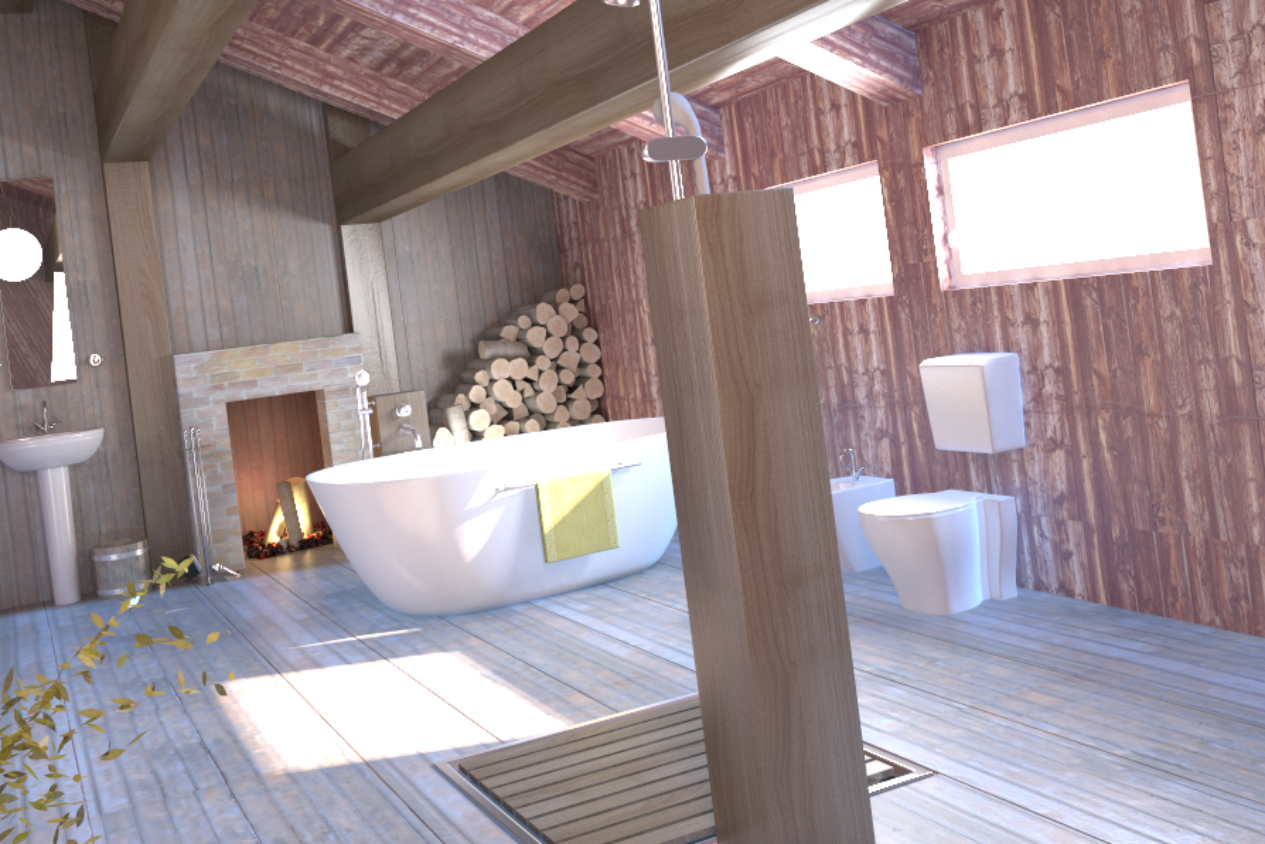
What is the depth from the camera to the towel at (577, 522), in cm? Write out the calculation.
Opposite edges: (573, 474), (583, 555)
Physical size parallel to the image plane ≈ 35.6 cm
Size in pixels = √((583 - 573)² + (555 - 474)²) = 82 px
Focal length ≈ 1250 px
Distance = focal length · physical size / size in pixels = 1250 · 35.6 / 82 = 542.7 cm
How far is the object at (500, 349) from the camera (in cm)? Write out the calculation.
Opposite edges: (477, 349), (528, 350)
Physical size parallel to the image plane ≈ 32.5 cm
Size in pixels = √((528 - 477)² + (350 - 349)²) = 51 px
Distance = focal length · physical size / size in pixels = 1250 · 32.5 / 51 = 796.6 cm
